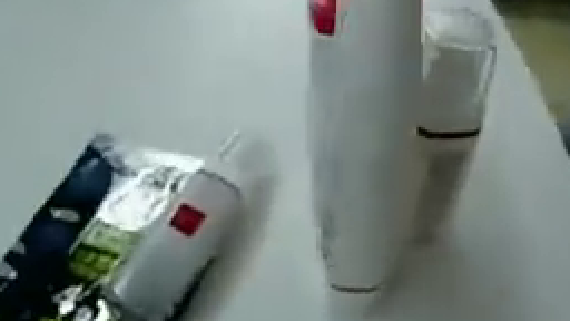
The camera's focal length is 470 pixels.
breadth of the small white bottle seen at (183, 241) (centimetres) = 3.2
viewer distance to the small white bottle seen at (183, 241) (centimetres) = 21.6
